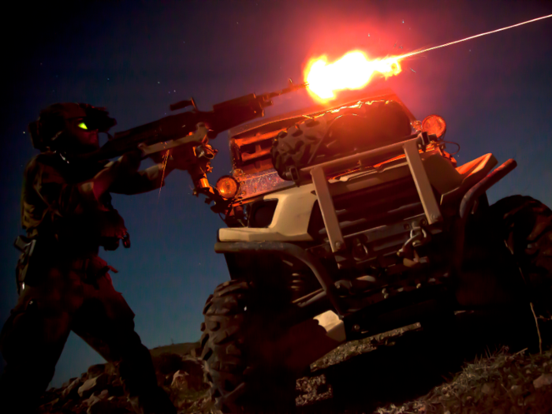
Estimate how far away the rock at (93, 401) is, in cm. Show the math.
Edges: (87, 406), (99, 397)
True span ≈ 21.2 cm
Span in pixels = √((99 − 87)² + (406 − 397)²) = 15 px
Focal length ≈ 350 px
Distance = focal length × true span / span in pixels = 350 × 21.2 / 15 = 494.7 cm
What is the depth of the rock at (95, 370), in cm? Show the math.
Edges: (86, 373), (105, 367)
True span ≈ 38.3 cm
Span in pixels = √((105 − 86)² + (373 − 367)²) = 20 px
Distance = focal length × true span / span in pixels = 350 × 38.3 / 20 = 670.2 cm
